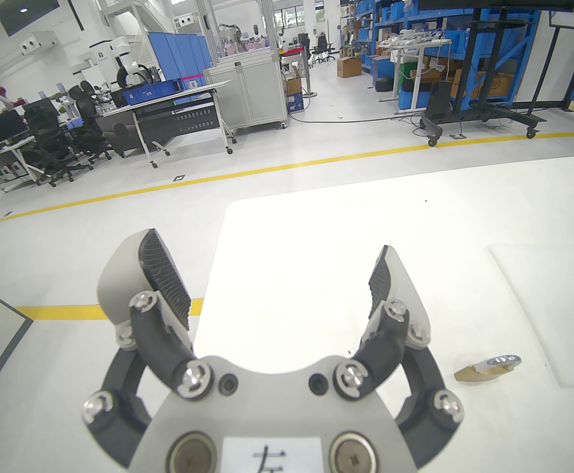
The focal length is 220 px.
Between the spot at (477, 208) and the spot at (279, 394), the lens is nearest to the spot at (279, 394).
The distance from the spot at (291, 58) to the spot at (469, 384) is 4.79 meters.
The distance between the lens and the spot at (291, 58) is 3.67 meters.
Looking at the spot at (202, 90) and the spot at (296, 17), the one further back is the spot at (296, 17).
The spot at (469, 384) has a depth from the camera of 0.21 meters.
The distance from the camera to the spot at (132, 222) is 1.82 meters.
